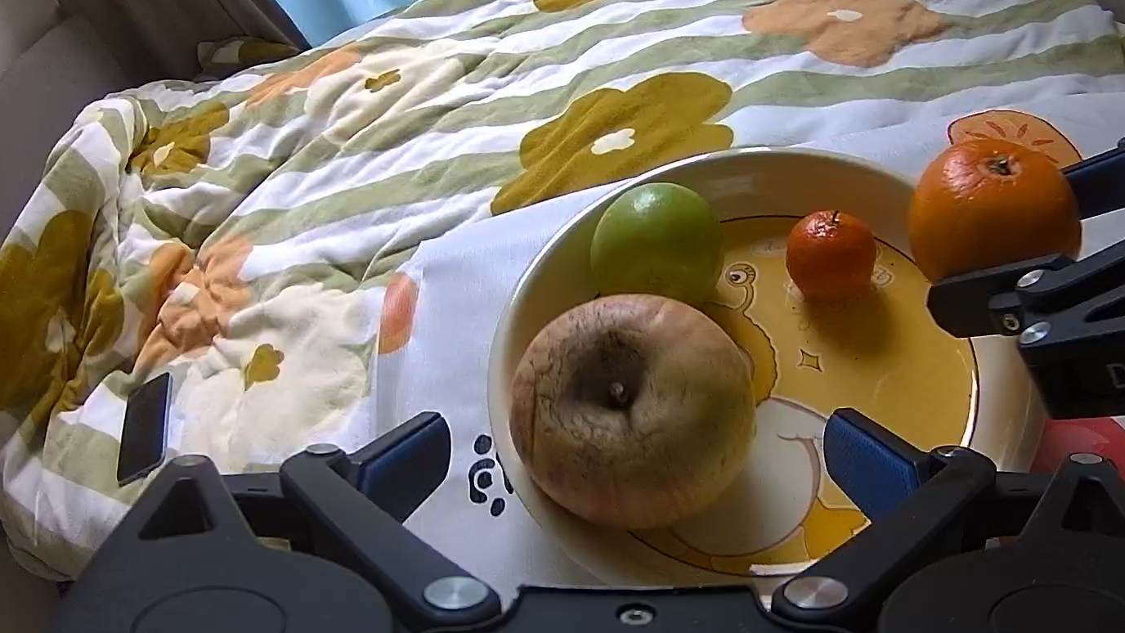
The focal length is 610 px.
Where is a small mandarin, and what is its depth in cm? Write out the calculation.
Pixel: (831, 254)
Endpoints: (831, 209), (831, 303)
Apparent size = 303 − 209 = 94 px
Physical size ≈ 3.6 cm
Distance = focal length × physical size ÷ apparent size = 610 × 3.6 ÷ 94 = 23.4 cm
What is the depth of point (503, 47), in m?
0.90
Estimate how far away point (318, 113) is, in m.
0.83
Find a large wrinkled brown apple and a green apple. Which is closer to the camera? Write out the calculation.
Large wrinkled brown apple: pixel (633, 410), depth ≈ 15.9 cm
Green apple: pixel (657, 242), depth ≈ 21.9 cm
Depths: 15.9 < 21.9
Closer: large wrinkled brown apple
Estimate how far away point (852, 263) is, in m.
0.22
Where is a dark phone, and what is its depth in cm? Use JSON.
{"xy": [145, 438], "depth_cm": 48.2}
